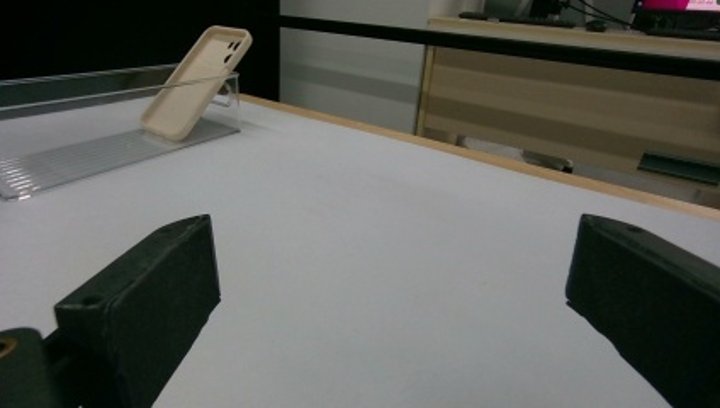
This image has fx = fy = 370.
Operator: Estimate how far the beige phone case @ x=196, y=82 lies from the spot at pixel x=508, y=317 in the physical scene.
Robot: approximately 385 mm
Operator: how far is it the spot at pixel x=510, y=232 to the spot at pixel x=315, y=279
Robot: approximately 174 mm
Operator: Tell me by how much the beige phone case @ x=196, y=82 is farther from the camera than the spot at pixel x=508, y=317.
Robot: approximately 181 mm
